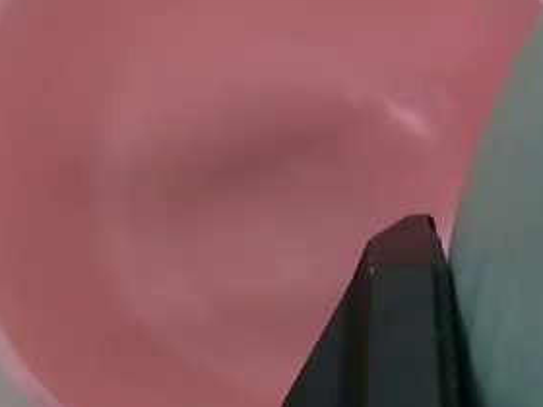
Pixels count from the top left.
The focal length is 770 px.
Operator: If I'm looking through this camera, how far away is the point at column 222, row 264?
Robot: 19.6 centimetres.
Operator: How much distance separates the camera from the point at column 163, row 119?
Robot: 19.9 centimetres.
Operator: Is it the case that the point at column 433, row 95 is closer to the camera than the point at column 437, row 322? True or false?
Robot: False.
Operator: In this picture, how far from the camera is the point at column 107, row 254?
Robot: 18.6 centimetres.
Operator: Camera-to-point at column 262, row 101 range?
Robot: 20.7 centimetres.
